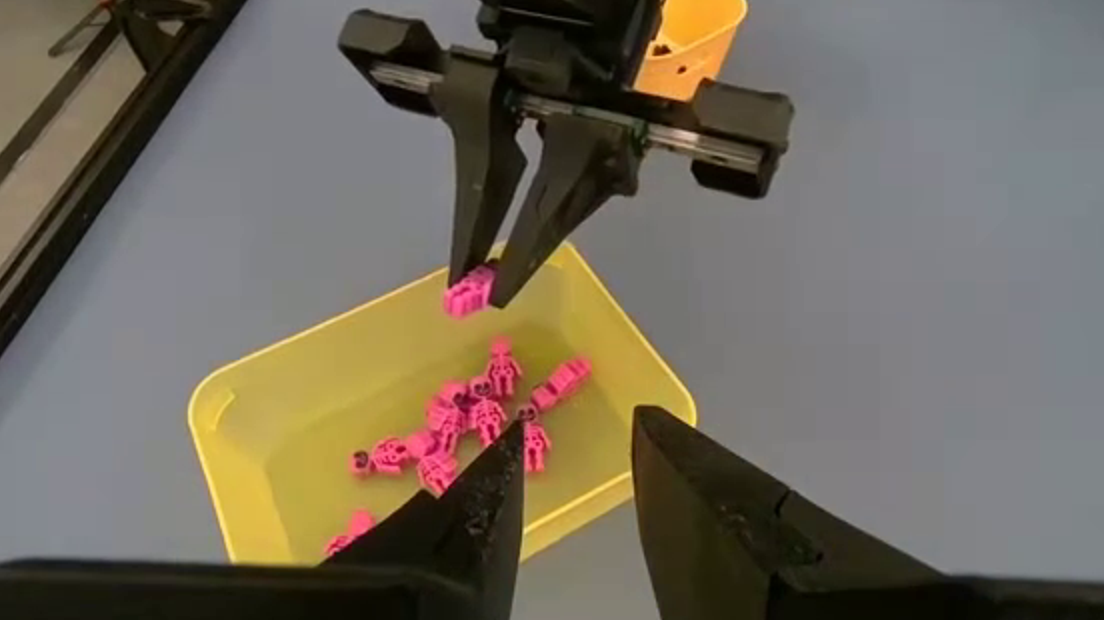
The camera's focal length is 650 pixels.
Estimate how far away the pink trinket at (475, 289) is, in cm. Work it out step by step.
Physical size ≈ 2.5 cm
Opposite edges: (447, 313), (497, 273)
Size in the image = √((497 − 447)² + (313 − 273)²) = 64 px
Depth = focal length × physical size / size in the image = 650 × 2.5 / 64 = 25.4 cm
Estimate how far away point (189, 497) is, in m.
0.319
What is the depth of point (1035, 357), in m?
0.336
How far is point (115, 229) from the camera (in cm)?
41.9
